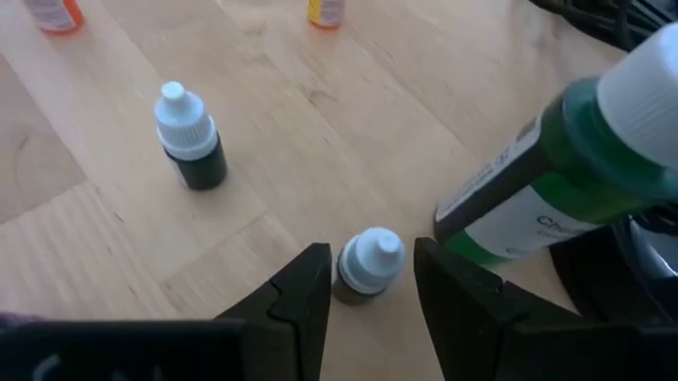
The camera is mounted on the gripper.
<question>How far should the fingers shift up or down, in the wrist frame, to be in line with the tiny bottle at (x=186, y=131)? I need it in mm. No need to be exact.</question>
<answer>37 millimetres up</answer>
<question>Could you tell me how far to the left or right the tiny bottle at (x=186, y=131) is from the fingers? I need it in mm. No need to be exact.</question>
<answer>57 millimetres to the left</answer>
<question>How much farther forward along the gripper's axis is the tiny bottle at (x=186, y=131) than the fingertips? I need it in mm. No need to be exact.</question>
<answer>7 millimetres</answer>
